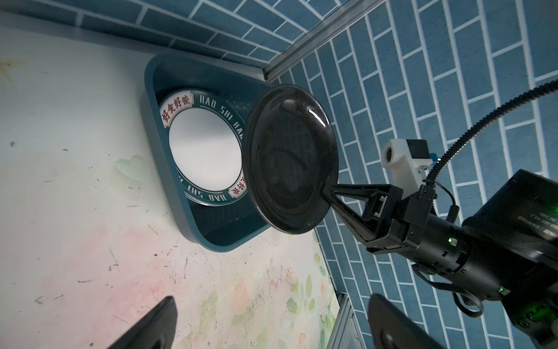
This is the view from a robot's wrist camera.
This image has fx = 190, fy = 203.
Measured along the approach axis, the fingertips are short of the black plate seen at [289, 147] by 5.6in.
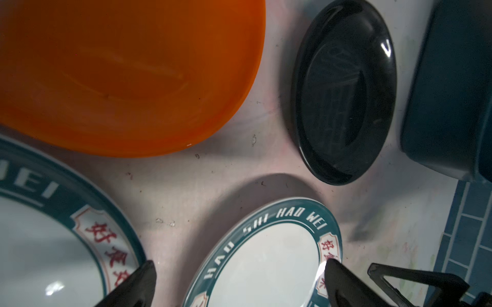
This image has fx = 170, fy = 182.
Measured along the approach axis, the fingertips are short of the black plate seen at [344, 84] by 4.6in.
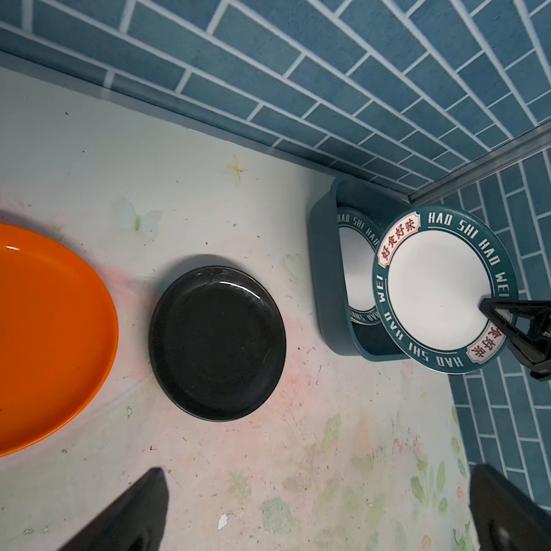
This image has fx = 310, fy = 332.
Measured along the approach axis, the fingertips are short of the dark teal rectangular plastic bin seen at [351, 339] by 9.9in.
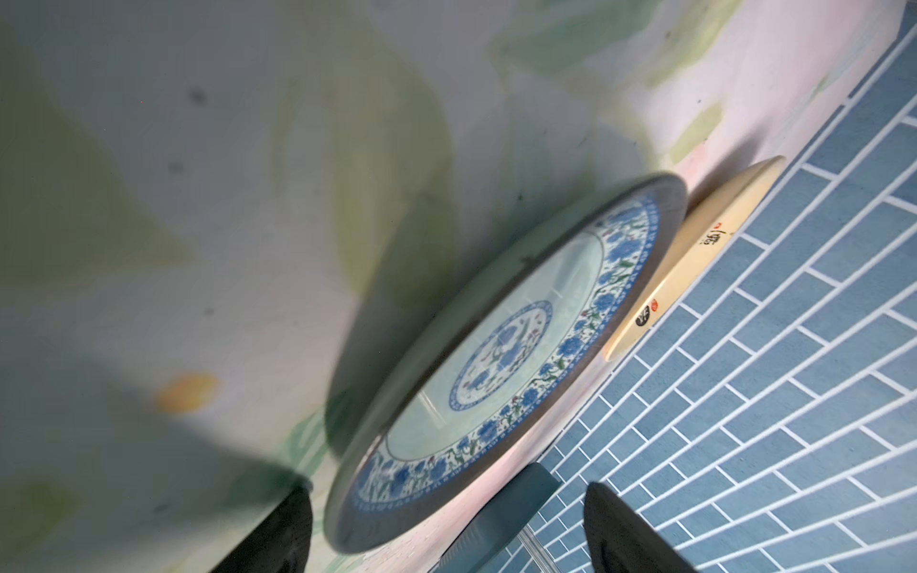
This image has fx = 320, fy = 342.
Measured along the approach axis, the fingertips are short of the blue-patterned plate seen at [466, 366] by 1.0in.
